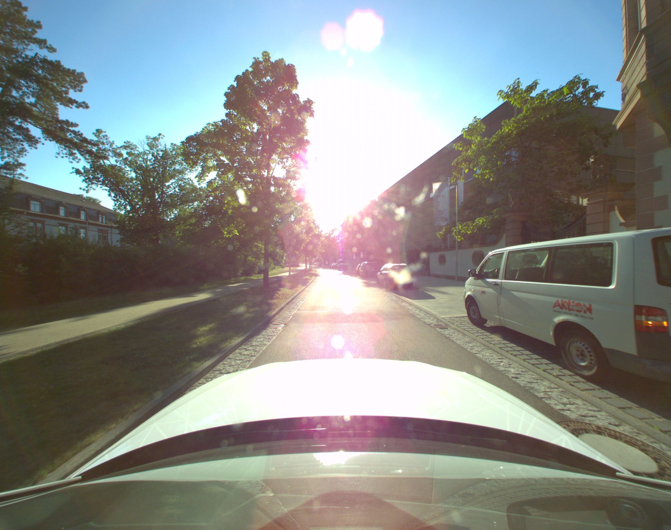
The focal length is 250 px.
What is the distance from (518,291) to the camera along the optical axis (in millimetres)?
4650

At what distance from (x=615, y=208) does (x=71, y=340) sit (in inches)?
579

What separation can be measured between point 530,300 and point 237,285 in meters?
14.3

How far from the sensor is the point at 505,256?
517 centimetres

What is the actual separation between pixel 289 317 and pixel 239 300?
9.73 feet

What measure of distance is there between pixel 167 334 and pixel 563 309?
697 cm

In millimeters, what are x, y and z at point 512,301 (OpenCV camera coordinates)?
(3298, 713, 4811)

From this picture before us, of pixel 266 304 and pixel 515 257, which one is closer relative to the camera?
pixel 515 257

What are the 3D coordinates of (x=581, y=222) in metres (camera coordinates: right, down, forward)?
(9.50, -1.61, 9.89)

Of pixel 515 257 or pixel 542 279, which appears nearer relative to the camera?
pixel 542 279

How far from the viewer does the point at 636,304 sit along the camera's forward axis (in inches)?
111

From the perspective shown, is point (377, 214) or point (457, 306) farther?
point (377, 214)

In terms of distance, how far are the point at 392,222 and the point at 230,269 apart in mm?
32417

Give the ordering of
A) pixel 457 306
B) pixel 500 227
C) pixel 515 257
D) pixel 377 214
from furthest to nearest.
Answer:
pixel 377 214
pixel 500 227
pixel 457 306
pixel 515 257

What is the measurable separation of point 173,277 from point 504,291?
14.7 m

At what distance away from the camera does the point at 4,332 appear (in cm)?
496

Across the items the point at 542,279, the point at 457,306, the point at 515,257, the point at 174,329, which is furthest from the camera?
the point at 457,306

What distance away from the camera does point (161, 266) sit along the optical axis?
1354 cm

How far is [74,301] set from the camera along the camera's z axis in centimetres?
827

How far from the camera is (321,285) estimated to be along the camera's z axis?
17183 millimetres

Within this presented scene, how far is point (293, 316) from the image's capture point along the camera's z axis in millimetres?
7575

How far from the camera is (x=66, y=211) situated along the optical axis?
46.2 meters

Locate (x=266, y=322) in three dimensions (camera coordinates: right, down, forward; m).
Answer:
(-1.98, 1.56, 6.75)
